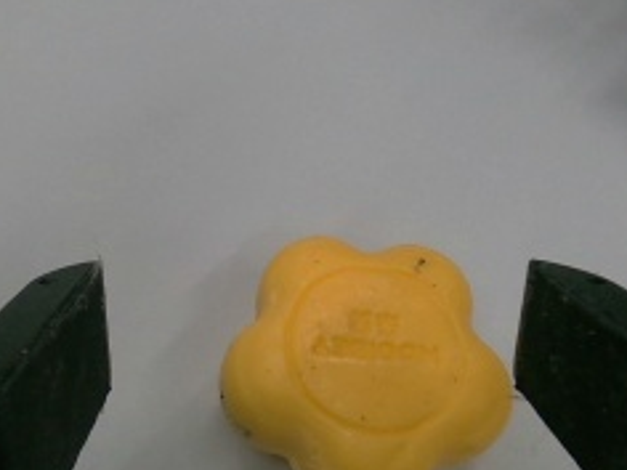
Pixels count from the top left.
**the yellow flower-shaped soap bar located at (367,383), width**
5.9 cm

**Quick one: depth of the yellow flower-shaped soap bar located at (367,383)?**
12.0 cm

